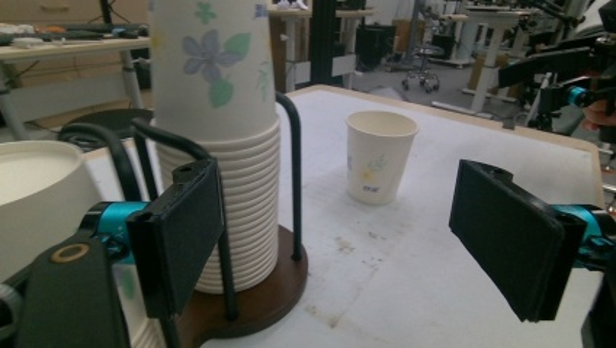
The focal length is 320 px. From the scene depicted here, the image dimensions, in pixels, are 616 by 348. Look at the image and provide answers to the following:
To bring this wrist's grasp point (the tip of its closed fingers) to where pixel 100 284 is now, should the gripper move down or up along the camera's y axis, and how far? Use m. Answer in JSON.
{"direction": "down", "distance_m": 0.017}

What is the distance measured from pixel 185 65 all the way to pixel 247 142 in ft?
0.149

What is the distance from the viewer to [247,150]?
0.163 meters

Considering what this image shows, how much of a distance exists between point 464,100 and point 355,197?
299.2 cm

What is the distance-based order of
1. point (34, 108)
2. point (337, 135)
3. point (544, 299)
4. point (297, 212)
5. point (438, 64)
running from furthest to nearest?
point (438, 64) → point (34, 108) → point (337, 135) → point (297, 212) → point (544, 299)

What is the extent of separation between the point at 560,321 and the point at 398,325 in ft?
0.368

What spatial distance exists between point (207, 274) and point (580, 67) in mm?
392

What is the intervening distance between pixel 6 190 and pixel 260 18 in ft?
0.383

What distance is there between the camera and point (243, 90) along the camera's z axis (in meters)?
0.151

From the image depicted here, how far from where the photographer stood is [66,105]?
156.4cm

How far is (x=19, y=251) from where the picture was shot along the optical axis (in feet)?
0.307

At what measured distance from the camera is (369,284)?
235 mm

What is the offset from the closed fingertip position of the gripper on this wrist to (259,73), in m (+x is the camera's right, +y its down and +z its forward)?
(-0.034, -0.052, 0.043)

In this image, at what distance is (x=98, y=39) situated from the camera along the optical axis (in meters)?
1.299

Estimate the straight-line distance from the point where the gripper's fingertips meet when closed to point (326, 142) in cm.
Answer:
35.2

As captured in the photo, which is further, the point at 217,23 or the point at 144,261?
the point at 217,23

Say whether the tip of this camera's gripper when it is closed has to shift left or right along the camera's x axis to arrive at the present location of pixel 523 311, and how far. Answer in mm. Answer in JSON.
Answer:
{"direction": "right", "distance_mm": 38}

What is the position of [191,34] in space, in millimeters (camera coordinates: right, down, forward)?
(-51, -61, 135)

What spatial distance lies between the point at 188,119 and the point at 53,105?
6.035 ft

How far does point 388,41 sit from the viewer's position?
402.5 centimetres

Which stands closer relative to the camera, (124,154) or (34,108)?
(124,154)

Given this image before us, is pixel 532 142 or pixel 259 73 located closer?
pixel 259 73

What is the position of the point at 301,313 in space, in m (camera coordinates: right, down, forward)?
(-0.005, 0.094, 0.212)

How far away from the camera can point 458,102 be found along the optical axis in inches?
112.27

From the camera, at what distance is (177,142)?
138mm

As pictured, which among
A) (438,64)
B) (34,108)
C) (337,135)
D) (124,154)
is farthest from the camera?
(438,64)

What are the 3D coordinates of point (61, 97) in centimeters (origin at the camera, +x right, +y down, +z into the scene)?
(-121.4, -37.6, 154.0)
